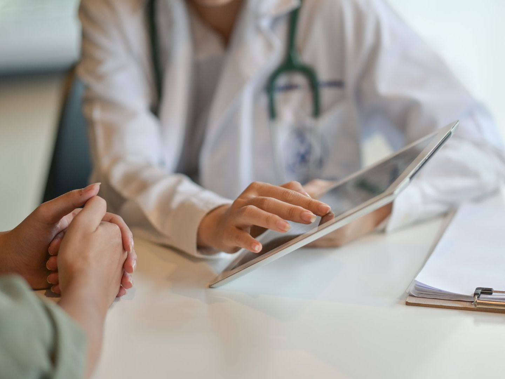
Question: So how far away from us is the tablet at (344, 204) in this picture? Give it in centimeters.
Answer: 73.8 centimeters

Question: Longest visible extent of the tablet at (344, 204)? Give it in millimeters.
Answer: 270 millimeters

